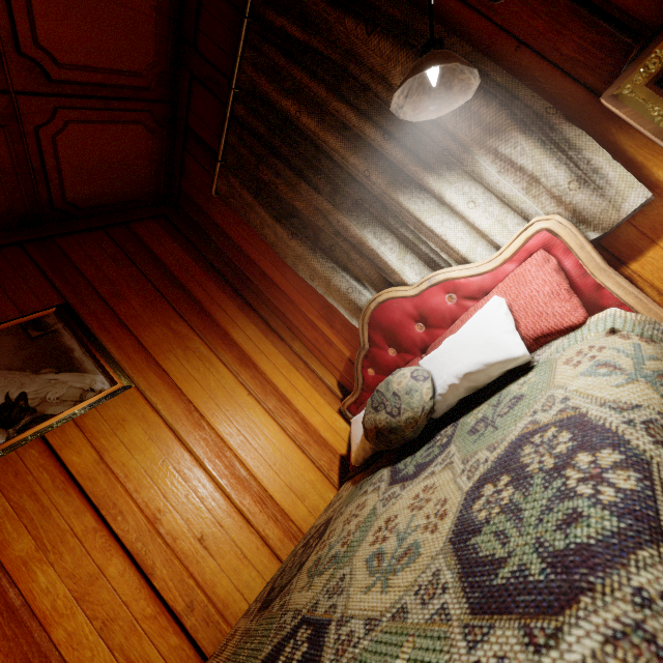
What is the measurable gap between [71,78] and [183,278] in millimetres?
1145

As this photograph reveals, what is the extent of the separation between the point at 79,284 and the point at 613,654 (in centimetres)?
248

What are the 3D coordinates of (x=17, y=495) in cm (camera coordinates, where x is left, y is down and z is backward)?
(127, 66, -133)

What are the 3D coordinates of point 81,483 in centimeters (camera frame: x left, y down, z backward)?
(109, 66, -144)

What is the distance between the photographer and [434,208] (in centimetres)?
139

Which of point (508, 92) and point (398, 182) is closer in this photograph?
point (508, 92)

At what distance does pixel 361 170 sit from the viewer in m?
1.47

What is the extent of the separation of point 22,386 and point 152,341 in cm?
60

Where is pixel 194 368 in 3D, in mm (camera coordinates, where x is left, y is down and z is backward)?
(812, 218, -1961)

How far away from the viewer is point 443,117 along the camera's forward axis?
1164 mm

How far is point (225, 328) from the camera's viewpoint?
221cm

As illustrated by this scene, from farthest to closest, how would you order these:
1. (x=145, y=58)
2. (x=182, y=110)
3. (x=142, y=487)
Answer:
1. (x=182, y=110)
2. (x=145, y=58)
3. (x=142, y=487)

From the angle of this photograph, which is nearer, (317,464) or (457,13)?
(457,13)

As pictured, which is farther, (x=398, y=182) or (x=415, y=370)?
(x=398, y=182)

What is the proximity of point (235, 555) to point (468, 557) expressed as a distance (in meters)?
1.35

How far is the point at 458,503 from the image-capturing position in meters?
0.70

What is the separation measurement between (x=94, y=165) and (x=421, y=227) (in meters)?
2.05

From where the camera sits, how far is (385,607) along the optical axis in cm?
61

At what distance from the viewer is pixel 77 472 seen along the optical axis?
145cm

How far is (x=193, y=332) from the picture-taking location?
82.6 inches

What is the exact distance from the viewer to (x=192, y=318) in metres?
2.15

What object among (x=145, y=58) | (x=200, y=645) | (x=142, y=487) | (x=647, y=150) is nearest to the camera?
(x=647, y=150)

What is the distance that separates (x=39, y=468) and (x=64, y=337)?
669 millimetres
